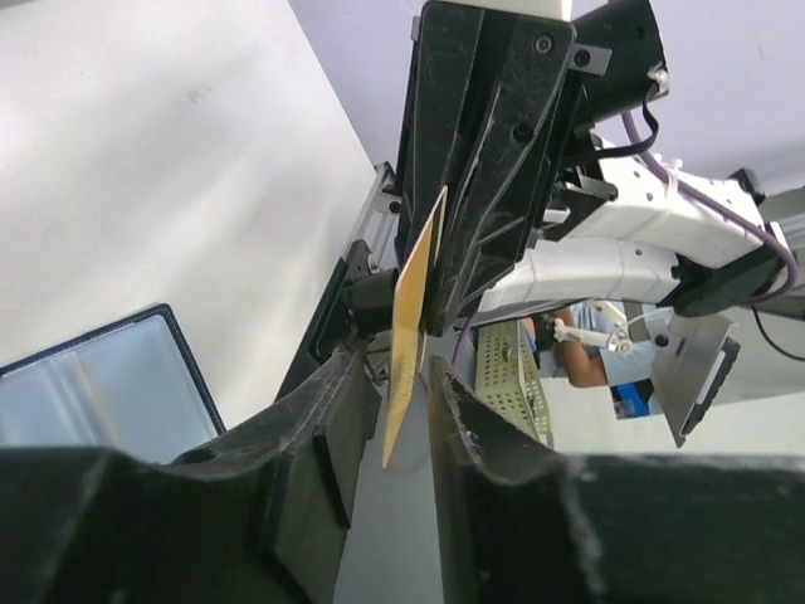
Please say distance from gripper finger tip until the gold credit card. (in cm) 1.1
